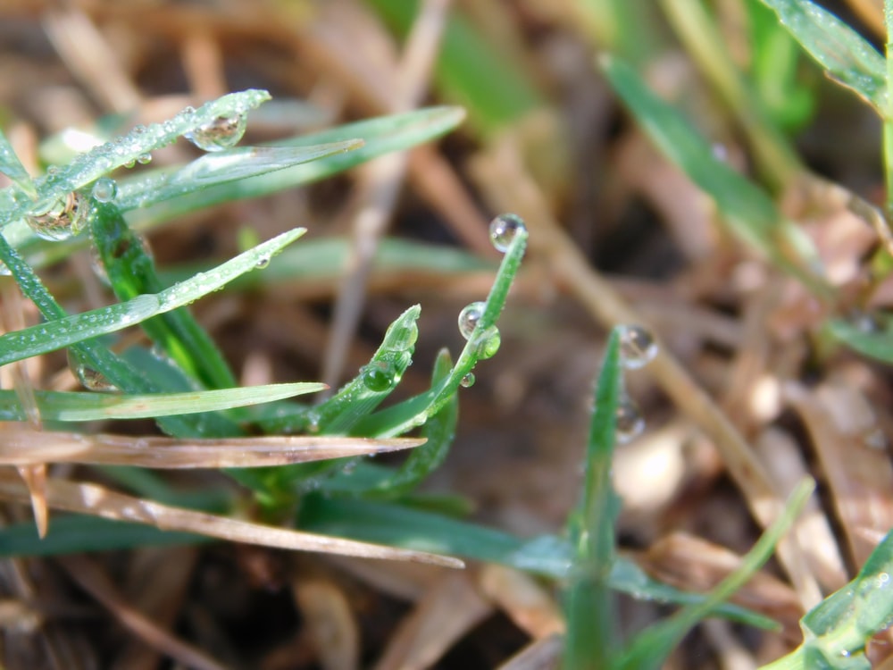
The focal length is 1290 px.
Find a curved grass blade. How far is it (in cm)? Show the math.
Location: (484, 548)
Endpoints: (302, 505), (773, 623)
Size in the image = √((773 - 302)² + (623 - 505)²) = 486 px
True size ≈ 2.3 cm
Depth = focal length × true size / size in the image = 1290 × 2.3 / 486 = 6.1 cm
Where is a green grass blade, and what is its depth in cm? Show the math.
Location: (718, 180)
Endpoints: (602, 58), (829, 294)
Size in the image = √((829 - 602)² + (294 - 58)²) = 327 px
True size ≈ 1.7 cm
Depth = focal length × true size / size in the image = 1290 × 1.7 / 327 = 6.7 cm
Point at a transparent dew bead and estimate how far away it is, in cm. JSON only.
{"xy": [219, 133], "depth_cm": 5.5}
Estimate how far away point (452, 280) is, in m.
0.079
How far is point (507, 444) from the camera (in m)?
0.076
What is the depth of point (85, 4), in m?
0.087
